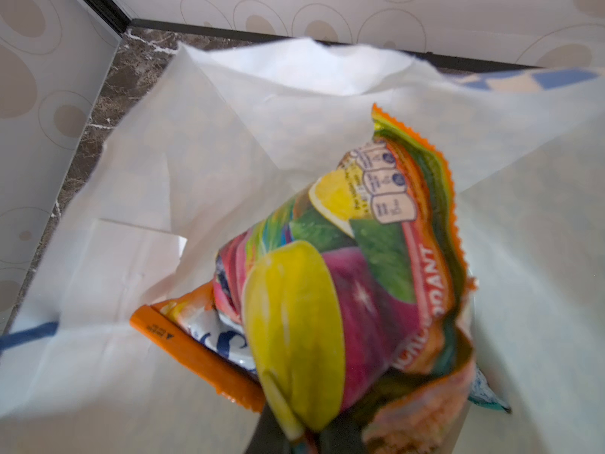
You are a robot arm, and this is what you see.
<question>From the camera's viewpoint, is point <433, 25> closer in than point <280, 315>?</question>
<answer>No</answer>
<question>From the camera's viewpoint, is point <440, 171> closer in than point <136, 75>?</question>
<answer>Yes</answer>
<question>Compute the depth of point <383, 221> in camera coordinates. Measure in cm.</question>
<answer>6.4 centimeters</answer>
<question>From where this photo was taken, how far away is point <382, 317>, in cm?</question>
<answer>6.0 centimeters</answer>
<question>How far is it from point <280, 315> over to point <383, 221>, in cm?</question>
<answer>3.4 centimeters</answer>
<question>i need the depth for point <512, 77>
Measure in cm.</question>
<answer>7.7 centimeters</answer>
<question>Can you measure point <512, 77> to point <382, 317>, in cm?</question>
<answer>8.0 centimeters</answer>
